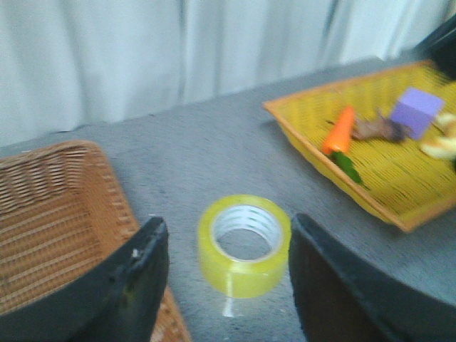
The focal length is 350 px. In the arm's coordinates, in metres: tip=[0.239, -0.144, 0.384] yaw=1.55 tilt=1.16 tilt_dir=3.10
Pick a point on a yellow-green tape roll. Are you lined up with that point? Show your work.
Yellow-green tape roll: at (239, 278)
Spot straight below the gripper: below the image
Gap right in the image ≈ 0.036 m
Gap up in the image ≈ 0.116 m
Image right, in the arm's axes = (cos(yaw), sin(yaw)) = (cos(1.55), sin(1.55)) = (0.021, 1.000)
Image up, in the arm's axes = (-sin(yaw), cos(yaw)) = (-1.000, 0.021)
Move = gap right * image right + gap up * image up = 0.036 * (0.021, 1.000) + 0.116 * (-1.000, 0.021) = (-0.115, 0.038) m
New position = tip + move = (0.239, -0.144) + (-0.115, 0.038) = (0.124, -0.106) m
Length of the move = sqrt((-0.115)^2 + 0.038^2) = 0.121 m
Lined up (within 0.02 m)? 0.121 >= 0.02, so no
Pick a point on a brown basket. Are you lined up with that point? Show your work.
Brown basket: at (60, 190)
Spot straight below the gripper: below the image
Gap right in the image ≈ -0.191 m
Gap up in the image ≈ 0.237 m
Image right, in the arm's axes = (cos(yaw), sin(yaw)) = (cos(1.55), sin(1.55)) = (0.021, 1.000)
Image up, in the arm's axes = (-sin(yaw), cos(yaw)) = (-1.000, 0.021)
Move = gap right * image right + gap up * image up = -0.191 * (0.021, 1.000) + 0.237 * (-1.000, 0.021) = (-0.241, -0.186) m
New position = tip + move = (0.239, -0.144) + (-0.241, -0.186) = (-0.002, -0.330) m
Length of the move = sqrt((-0.241)^2 + (-0.186)^2) = 0.304 m
Lined up (within 0.02 m)? 0.304 >= 0.02, so no
